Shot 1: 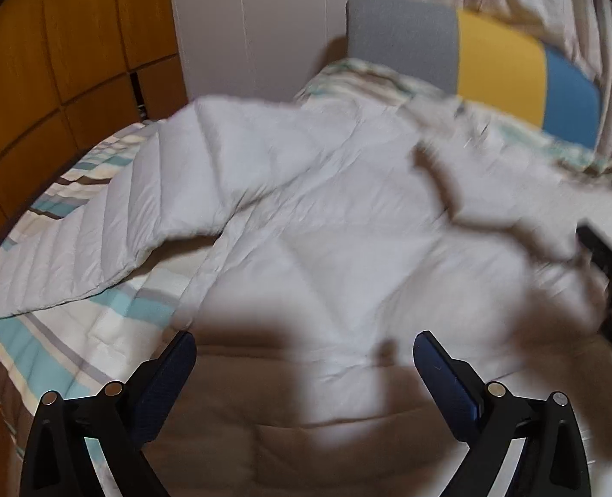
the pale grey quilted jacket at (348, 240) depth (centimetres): 16.2
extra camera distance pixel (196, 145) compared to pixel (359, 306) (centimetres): 6.1
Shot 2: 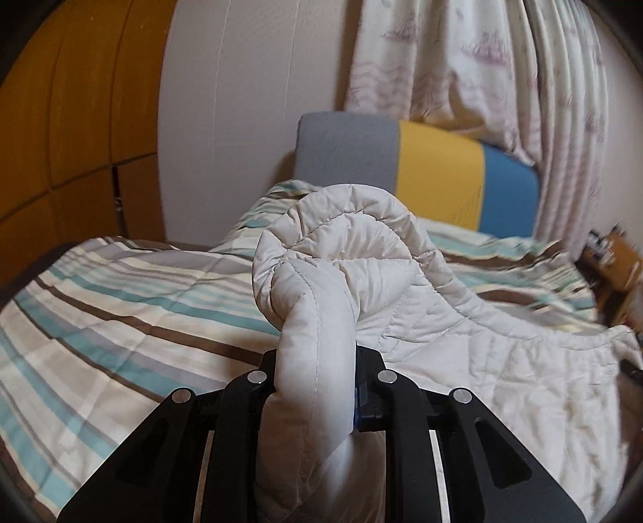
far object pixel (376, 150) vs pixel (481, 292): pixel (376, 150)
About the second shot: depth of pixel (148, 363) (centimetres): 23.0
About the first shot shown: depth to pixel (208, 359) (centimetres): 11.6
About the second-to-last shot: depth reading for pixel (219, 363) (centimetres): 11.4
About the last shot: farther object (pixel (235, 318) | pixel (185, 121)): pixel (185, 121)
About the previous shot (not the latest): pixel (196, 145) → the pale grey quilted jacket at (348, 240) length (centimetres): 14.7
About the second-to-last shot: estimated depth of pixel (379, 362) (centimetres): 11.9
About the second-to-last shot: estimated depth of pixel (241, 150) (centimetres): 19.5
